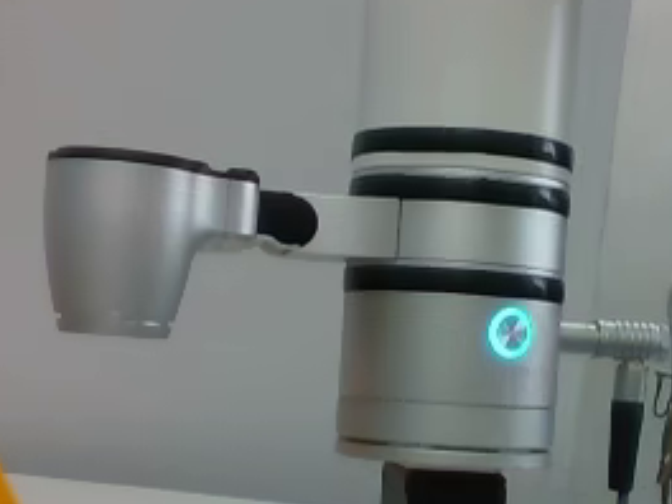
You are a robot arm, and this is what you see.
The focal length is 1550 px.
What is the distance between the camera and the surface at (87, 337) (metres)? 0.915 m
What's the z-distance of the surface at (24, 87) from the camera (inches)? 35.3 in
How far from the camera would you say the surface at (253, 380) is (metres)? 0.911 m
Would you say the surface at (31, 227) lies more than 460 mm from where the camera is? yes
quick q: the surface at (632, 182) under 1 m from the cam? no
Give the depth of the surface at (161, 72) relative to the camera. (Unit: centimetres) 88.7 cm
